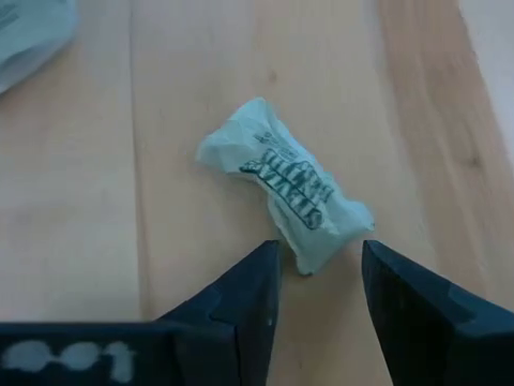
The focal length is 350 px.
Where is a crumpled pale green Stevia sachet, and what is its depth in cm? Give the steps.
Pixel: (288, 184)
Endpoints: (226, 120), (340, 248)
Span in pixels = √((340 − 226)² + (248 − 120)²) = 171 px
Actual span ≈ 5.1 cm
Distance from the camera = focal length × actual span / span in pixels = 350 × 5.1 / 171 = 10.4 cm
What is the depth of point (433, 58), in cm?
12.7
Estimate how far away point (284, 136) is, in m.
0.107
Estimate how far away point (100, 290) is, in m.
0.095
